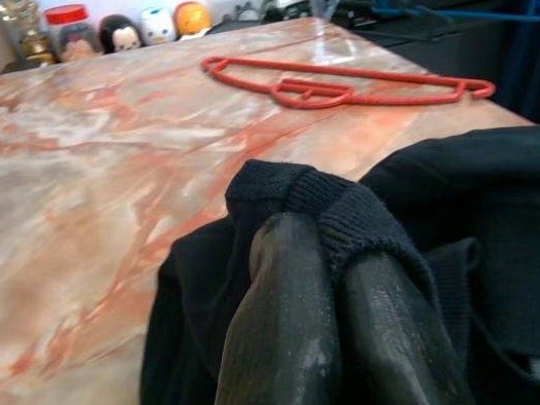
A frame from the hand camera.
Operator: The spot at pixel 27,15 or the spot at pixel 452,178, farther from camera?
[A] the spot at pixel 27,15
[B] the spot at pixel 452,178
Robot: A
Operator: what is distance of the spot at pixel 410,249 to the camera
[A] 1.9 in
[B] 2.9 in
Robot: B
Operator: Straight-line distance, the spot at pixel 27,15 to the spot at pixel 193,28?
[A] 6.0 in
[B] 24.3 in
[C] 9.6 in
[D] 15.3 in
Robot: D
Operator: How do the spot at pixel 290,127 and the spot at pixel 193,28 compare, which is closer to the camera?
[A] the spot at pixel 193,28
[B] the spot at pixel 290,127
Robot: B
